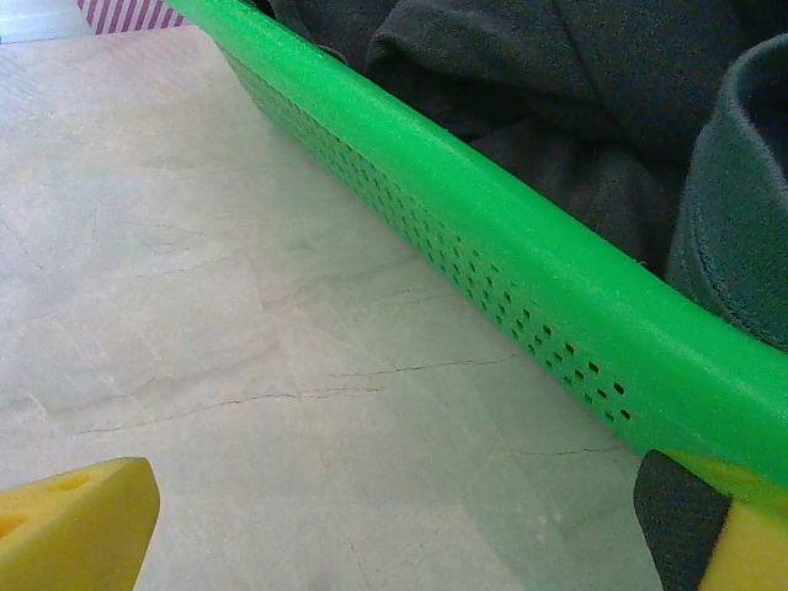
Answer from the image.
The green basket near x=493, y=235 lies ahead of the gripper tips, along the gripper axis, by 22 mm.
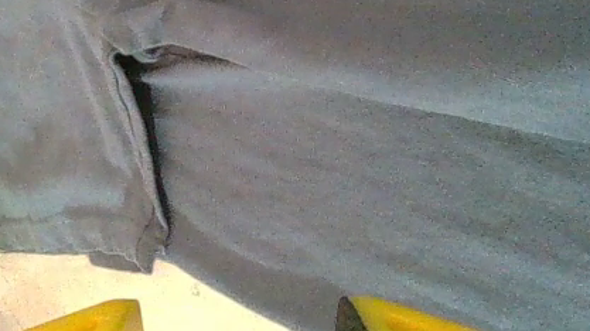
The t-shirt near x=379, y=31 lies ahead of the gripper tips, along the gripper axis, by 109 mm.
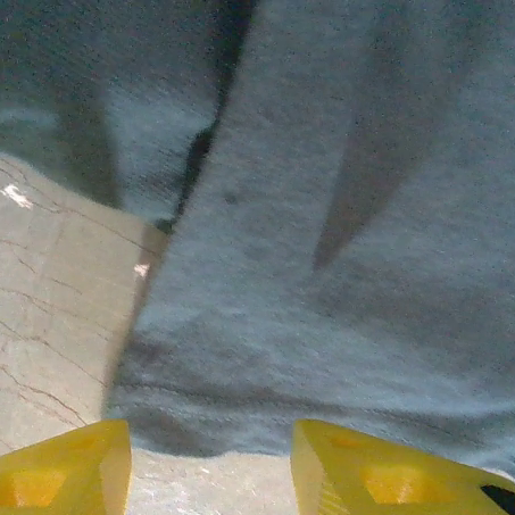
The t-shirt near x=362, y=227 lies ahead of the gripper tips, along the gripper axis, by 20 mm.
